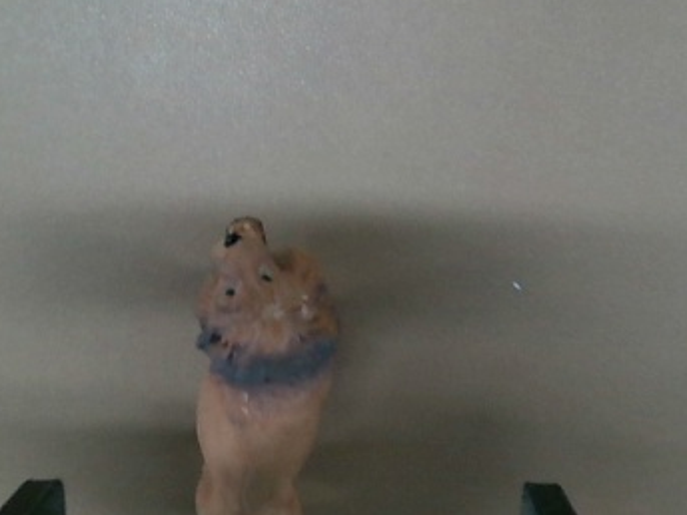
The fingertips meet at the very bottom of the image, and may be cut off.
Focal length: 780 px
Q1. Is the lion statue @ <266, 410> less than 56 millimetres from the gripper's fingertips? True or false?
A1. True.

